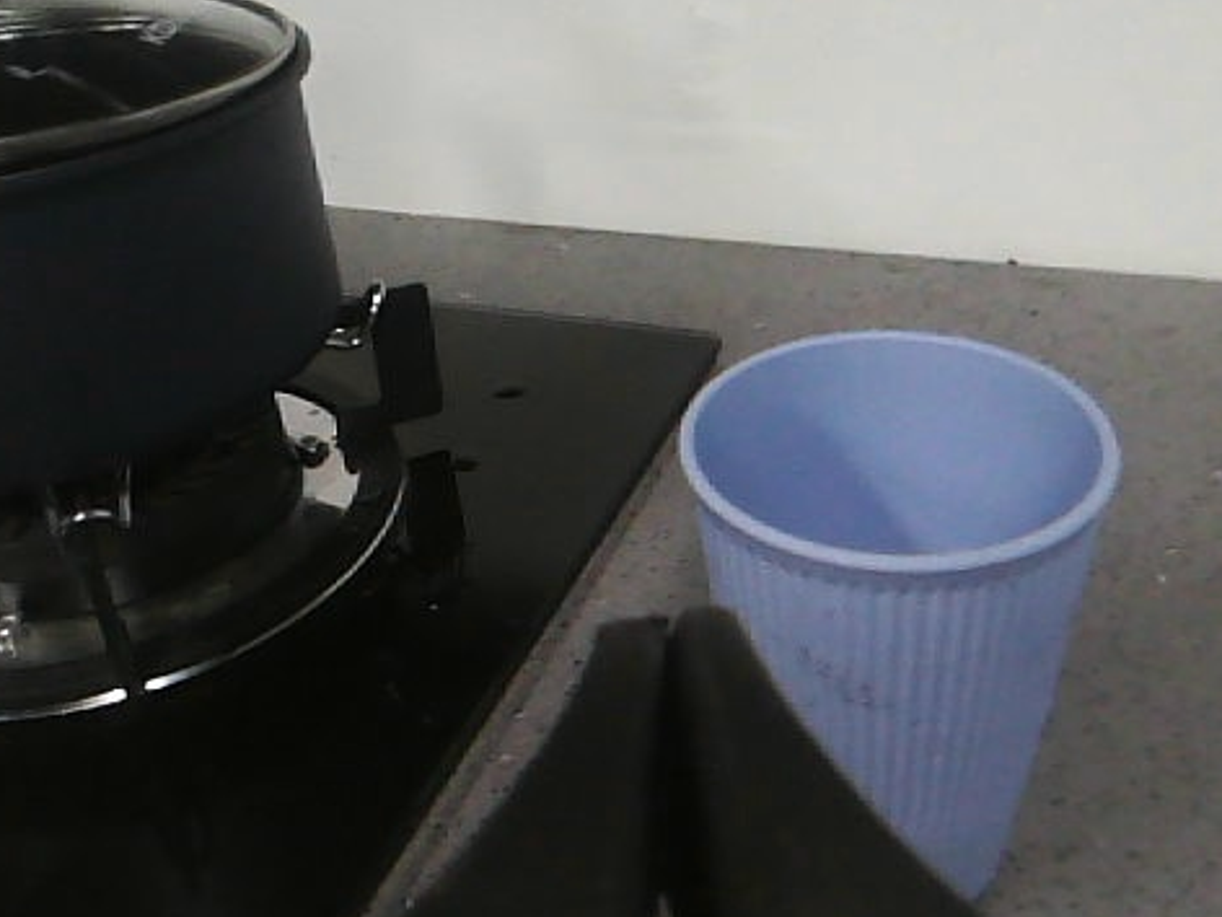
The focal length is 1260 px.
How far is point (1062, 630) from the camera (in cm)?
23.8
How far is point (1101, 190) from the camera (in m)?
0.521
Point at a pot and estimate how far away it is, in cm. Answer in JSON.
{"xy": [73, 291], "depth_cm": 29.8}
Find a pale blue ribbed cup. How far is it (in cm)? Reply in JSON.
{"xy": [904, 571], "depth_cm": 20.9}
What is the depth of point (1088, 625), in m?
0.349
